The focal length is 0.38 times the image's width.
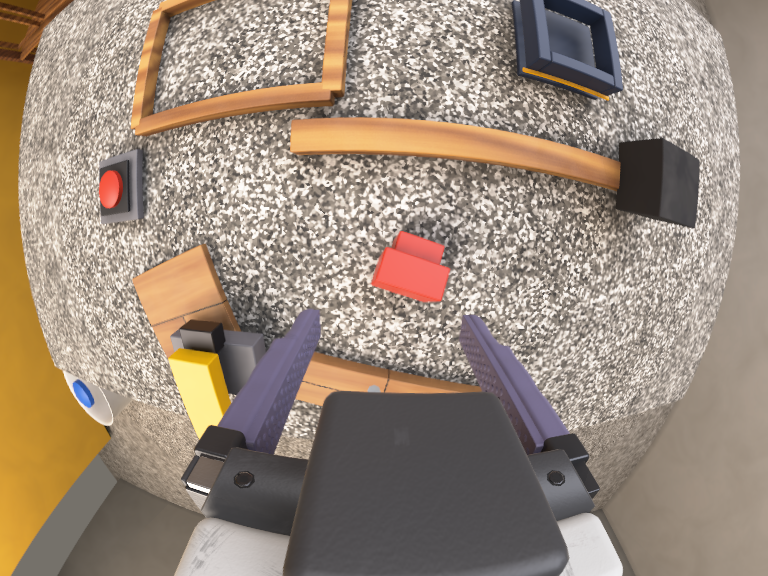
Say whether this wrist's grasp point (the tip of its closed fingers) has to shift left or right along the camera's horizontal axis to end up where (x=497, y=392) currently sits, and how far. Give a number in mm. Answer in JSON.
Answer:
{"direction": "right", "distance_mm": 41}

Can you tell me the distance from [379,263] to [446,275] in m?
0.066

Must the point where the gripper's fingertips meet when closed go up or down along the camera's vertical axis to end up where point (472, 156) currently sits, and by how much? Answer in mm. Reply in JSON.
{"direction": "up", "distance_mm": 157}

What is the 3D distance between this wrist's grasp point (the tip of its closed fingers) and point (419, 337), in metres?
0.211

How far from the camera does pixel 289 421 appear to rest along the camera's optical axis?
0.420 meters

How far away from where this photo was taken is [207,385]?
27.5 cm

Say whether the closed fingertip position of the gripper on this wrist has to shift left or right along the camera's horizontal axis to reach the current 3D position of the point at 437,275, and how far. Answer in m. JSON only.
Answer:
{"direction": "right", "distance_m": 0.047}

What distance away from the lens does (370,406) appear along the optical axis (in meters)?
0.044

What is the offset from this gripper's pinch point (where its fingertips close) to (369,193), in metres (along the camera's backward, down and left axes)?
(-0.148, -0.126, 0.020)

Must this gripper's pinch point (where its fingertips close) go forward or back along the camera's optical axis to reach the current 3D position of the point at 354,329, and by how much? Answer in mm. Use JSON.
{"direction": "forward", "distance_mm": 200}

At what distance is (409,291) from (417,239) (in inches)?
2.08

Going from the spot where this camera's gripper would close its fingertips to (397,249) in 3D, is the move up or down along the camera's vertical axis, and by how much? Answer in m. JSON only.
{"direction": "up", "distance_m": 0.059}

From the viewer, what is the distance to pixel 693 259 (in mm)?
328

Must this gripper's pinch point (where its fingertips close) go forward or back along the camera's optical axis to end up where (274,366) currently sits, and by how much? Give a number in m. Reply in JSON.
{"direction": "back", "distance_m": 0.062}

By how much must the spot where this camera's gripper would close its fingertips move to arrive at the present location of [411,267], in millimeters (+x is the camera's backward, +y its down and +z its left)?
(-107, -41, -22)

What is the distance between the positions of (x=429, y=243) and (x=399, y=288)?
5.5 cm

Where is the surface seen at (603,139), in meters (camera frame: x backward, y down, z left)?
(-0.282, -0.199, -0.294)

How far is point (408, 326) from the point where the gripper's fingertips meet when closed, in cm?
20.1

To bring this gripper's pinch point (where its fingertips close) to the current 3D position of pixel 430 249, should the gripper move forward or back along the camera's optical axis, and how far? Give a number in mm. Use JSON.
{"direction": "forward", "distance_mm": 119}

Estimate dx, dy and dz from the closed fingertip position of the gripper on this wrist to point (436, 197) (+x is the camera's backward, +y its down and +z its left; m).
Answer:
(-0.149, -0.123, -0.055)
